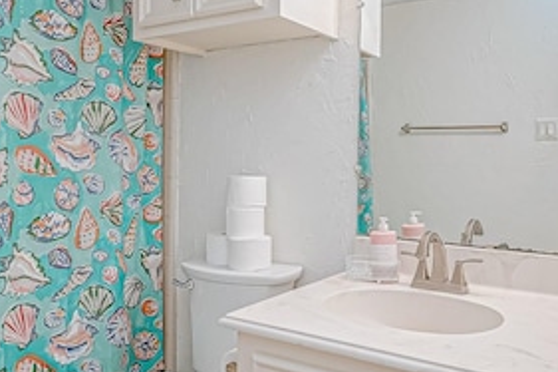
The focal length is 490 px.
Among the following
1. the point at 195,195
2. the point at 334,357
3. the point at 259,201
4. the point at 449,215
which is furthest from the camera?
the point at 195,195

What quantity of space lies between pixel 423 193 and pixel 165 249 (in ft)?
3.97

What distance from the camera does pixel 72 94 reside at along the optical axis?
187cm

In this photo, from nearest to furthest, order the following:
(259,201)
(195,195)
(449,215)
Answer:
1. (449,215)
2. (259,201)
3. (195,195)

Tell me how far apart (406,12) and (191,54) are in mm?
931

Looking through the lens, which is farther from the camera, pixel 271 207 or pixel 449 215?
pixel 271 207

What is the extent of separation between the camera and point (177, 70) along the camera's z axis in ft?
6.96

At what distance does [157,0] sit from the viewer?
1669 mm

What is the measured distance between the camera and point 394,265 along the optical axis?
1.39 metres

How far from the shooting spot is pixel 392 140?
152 cm

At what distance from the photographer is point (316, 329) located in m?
1.03

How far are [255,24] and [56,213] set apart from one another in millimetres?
961

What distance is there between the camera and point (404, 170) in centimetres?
149

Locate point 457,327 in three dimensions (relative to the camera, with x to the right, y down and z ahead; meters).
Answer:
(0.46, 0.36, 1.21)

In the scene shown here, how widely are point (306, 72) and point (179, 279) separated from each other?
1.06 m

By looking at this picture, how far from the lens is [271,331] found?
41.5 inches

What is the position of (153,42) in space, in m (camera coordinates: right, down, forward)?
(-0.42, -0.51, 1.79)

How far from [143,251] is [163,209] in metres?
0.19

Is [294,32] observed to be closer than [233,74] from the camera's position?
Yes

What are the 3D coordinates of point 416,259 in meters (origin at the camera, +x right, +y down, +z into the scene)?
(0.42, 0.22, 1.44)

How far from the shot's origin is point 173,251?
218cm

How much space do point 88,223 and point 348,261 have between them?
1.01 metres
